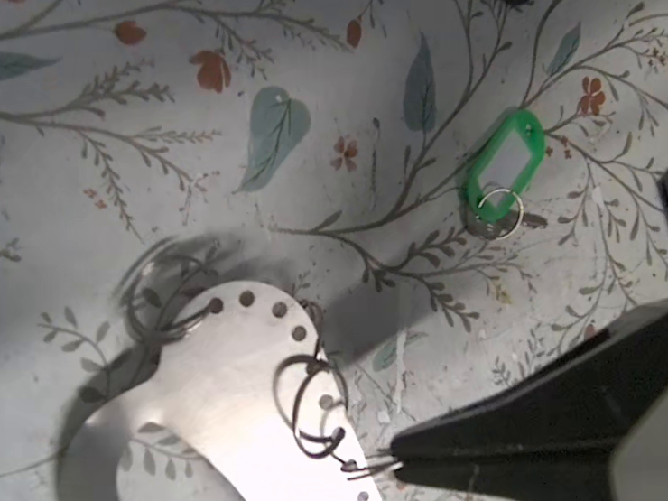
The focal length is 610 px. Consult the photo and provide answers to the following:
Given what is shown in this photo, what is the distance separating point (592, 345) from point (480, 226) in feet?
0.239

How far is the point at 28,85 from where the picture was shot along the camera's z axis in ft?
0.499

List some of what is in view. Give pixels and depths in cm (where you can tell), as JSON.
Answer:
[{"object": "keyring", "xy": [501, 171]}, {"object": "perforated steel plate", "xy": [235, 449], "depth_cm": 17.2}]

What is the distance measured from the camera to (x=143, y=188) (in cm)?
16.7

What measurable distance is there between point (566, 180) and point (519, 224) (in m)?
0.032

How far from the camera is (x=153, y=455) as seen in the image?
16.5 centimetres

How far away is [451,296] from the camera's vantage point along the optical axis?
22.3cm

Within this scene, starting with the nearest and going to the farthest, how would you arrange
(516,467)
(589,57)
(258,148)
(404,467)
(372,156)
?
1. (516,467)
2. (404,467)
3. (258,148)
4. (372,156)
5. (589,57)

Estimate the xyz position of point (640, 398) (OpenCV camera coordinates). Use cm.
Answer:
(6.0, 2.7, 12.2)

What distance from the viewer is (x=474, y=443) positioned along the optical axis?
14.4cm

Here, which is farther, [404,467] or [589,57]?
[589,57]

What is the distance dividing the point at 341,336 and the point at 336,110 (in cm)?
6.8

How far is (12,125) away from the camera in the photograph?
15.0 centimetres

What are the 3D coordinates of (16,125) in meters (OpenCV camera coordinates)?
(-0.081, -0.029, 0.150)

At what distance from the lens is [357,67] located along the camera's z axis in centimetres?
20.4

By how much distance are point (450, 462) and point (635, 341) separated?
5.0cm

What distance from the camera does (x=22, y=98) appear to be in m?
0.151

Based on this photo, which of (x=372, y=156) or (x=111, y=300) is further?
(x=372, y=156)
